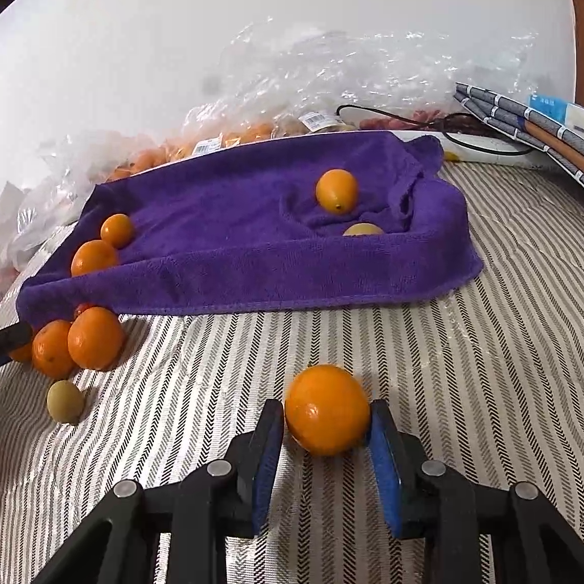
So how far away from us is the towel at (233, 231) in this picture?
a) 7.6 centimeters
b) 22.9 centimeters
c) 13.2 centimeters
b
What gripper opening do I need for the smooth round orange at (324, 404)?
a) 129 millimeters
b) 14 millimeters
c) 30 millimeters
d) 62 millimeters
c
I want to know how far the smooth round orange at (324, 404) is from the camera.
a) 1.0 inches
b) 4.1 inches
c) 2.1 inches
b
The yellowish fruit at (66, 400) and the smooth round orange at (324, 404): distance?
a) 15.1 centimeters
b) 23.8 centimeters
a
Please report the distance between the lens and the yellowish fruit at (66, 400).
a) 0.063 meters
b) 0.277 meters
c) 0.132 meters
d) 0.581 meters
c
